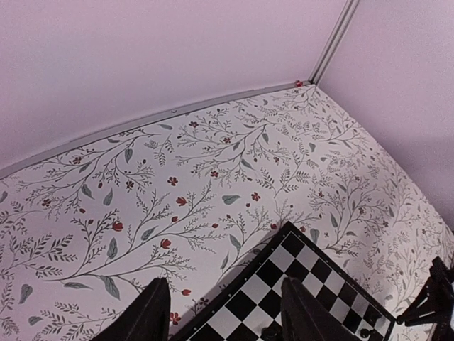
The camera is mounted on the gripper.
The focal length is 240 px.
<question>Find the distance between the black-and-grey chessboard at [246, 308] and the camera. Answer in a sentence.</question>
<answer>From the lens, the black-and-grey chessboard at [246, 308] is about 0.276 metres away.</answer>
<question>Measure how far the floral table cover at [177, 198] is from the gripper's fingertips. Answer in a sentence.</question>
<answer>The gap from the gripper tips to the floral table cover at [177, 198] is around 0.289 metres.</answer>
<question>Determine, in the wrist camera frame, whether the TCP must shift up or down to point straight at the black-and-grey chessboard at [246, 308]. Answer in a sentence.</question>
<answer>As shown by the wrist cam, the gripper reaches the black-and-grey chessboard at [246, 308] in aim by moving down.</answer>
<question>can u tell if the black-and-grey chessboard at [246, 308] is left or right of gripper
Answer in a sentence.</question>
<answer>With respect to the fingers, the black-and-grey chessboard at [246, 308] is located on the right.</answer>
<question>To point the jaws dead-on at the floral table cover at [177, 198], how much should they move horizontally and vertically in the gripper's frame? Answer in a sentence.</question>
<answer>To center the floral table cover at [177, 198] on the tool axis, the gripper moves 0.075 metres to the left and 0.118 metres down.</answer>
